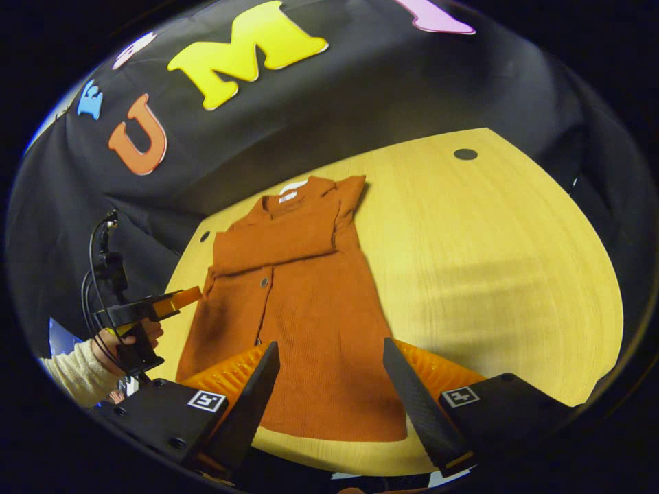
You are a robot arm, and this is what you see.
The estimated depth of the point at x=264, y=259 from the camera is 412 millimetres.
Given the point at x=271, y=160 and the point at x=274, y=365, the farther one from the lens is the point at x=271, y=160.
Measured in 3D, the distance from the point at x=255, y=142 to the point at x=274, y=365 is 615 millimetres.
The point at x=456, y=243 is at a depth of 276 millimetres.
